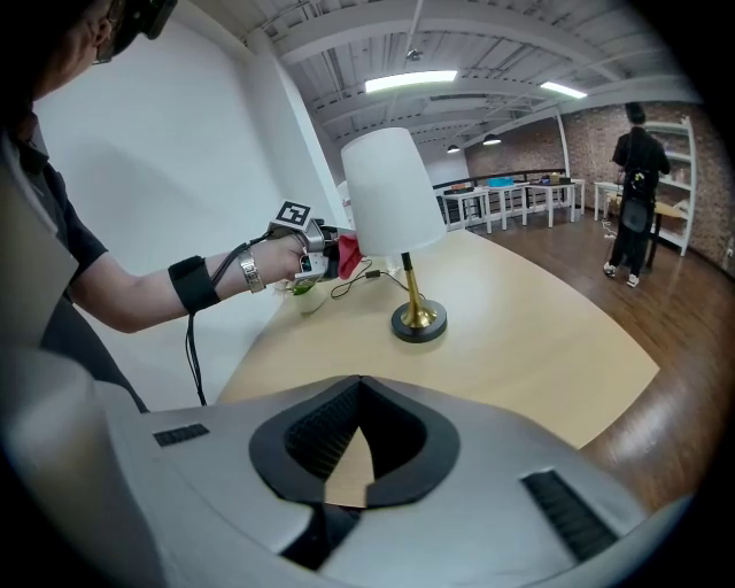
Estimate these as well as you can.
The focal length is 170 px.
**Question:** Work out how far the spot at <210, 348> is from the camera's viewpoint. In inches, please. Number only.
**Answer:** 15.8

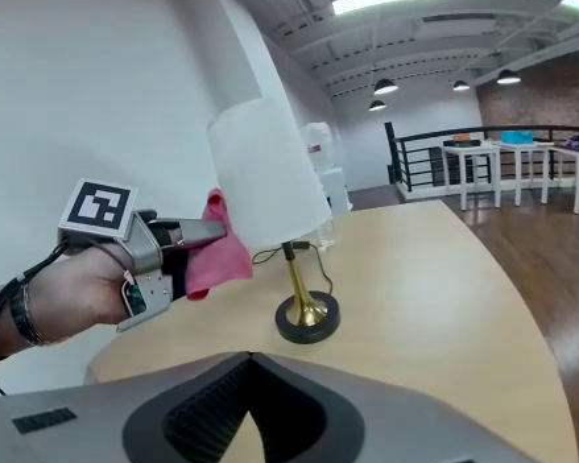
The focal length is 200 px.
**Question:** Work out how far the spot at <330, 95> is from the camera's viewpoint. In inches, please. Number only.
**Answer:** 196.3

